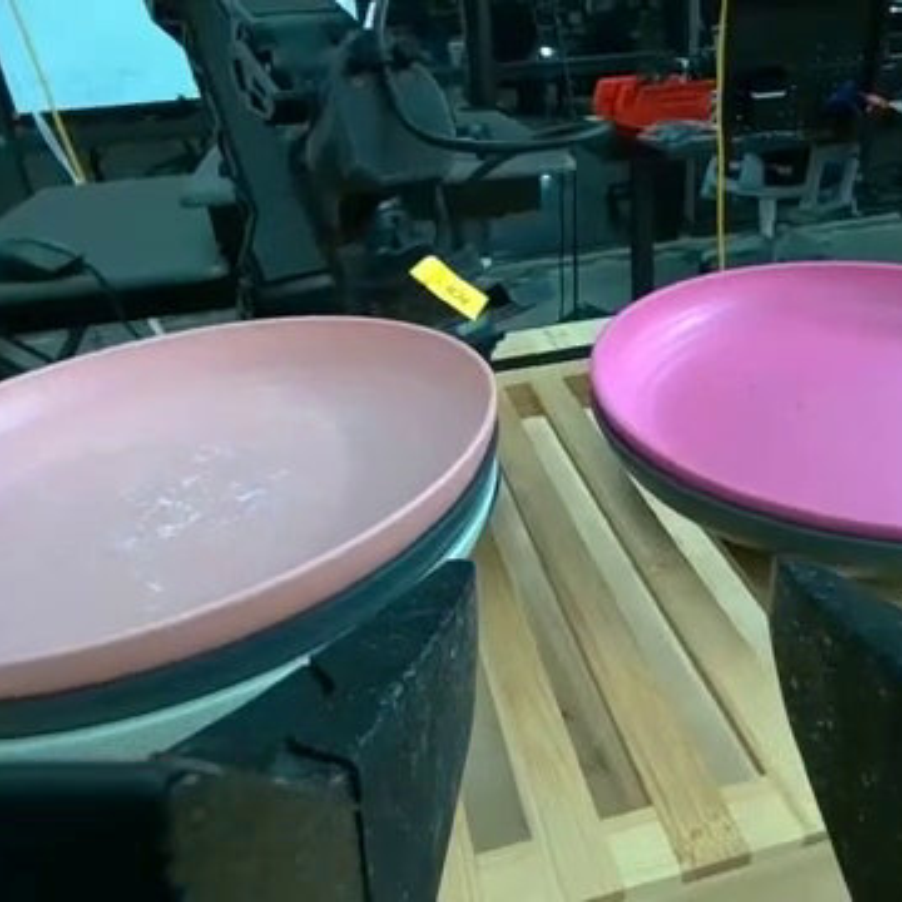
Prompt: Do you know how far the fingertips are from the yellow tag at (444, 286), in cm? Roughly is fine.
Response: 34cm

